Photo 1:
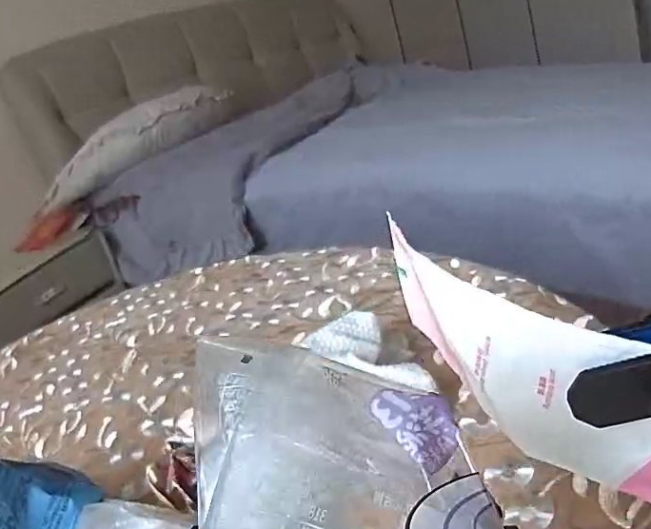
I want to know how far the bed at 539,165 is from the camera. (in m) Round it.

0.9 m

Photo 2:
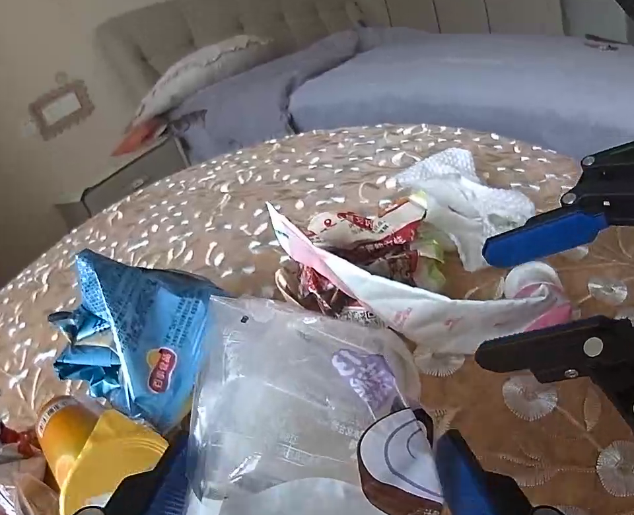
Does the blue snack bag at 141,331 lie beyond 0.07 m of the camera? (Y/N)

Y

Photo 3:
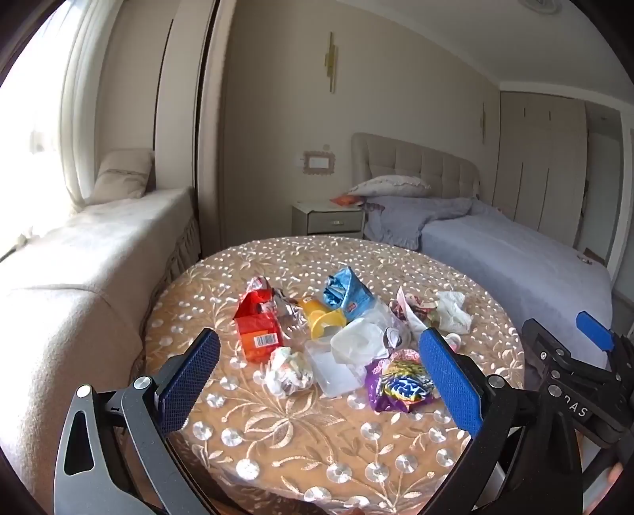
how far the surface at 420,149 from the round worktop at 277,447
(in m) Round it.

2.6 m

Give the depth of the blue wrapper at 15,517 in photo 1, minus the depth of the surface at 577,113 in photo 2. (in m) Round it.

-0.5 m

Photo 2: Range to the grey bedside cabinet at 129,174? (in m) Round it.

1.4 m

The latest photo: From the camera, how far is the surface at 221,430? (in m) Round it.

0.2 m

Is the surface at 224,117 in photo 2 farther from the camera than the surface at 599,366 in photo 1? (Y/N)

Y

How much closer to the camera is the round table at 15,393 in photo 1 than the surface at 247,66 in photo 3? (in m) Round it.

0.8 m

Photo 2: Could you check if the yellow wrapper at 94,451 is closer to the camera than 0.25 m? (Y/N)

Y

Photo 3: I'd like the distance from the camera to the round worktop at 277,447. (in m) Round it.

0.2 m

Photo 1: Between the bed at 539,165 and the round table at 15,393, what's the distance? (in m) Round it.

0.8 m

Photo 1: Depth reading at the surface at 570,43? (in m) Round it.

3.0 m

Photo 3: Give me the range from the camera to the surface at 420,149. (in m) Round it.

2.1 m

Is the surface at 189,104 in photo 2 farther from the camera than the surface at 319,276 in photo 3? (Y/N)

Y

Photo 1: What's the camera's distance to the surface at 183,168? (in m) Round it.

1.5 m

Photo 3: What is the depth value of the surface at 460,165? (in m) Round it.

2.3 m

